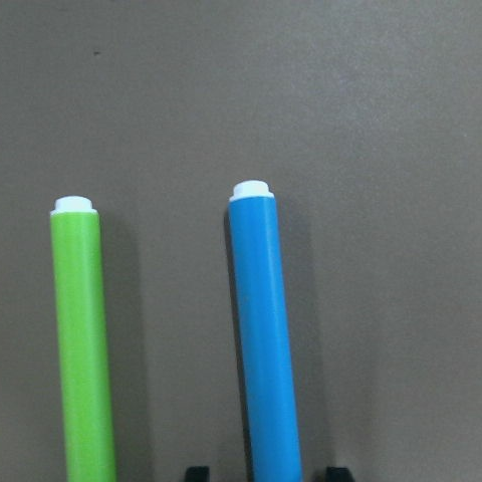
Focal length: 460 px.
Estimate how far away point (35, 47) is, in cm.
17.2
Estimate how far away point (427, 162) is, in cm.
16.3
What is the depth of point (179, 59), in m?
0.170
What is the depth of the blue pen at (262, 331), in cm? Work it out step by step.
True size ≈ 1.6 cm
Edges: (240, 334), (288, 329)
Size in the image = √((288 − 240)² + (334 − 329)²) = 48 px
Distance = focal length × true size ÷ size in the image = 460 × 1.6 ÷ 48 = 15.3 cm
